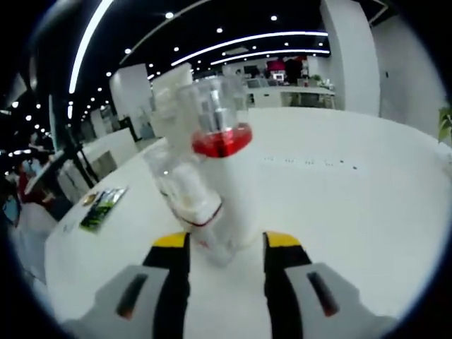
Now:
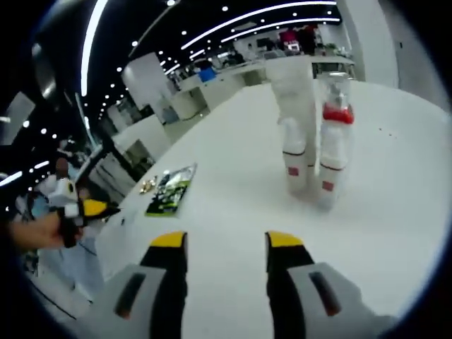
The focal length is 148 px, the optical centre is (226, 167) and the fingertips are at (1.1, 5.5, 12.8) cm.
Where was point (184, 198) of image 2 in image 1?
[106, 218]
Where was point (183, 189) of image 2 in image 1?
[107, 209]
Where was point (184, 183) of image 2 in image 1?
[109, 204]
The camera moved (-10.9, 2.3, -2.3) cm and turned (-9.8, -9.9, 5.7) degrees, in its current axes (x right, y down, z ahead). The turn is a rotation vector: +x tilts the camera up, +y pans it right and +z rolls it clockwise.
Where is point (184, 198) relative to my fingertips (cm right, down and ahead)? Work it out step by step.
Match in image 1: (106, 218)
Lens distortion: too large to triangulate
Estimated depth ~ 29.9 cm
Right of the camera ~ -8.9 cm
Down from the camera ~ 6.5 cm
Offset = (right, down, depth) - fingertips = (-8.9, 6.5, 29.9) - (1.1, 5.5, 12.8) = (-10.0, 1.0, 17.1) cm
Between the fingers? no
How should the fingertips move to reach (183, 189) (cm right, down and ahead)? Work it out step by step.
Match in image 1: (107, 209)
Lens distortion: too large to triangulate
Estimated depth ~ 31.8 cm
Right of the camera ~ -9.6 cm
Down from the camera ~ 4.8 cm
Offset = (right, down, depth) - fingertips = (-9.6, 4.8, 31.8) - (1.1, 5.5, 12.8) = (-10.7, -0.7, 19.0) cm
Between the fingers? no
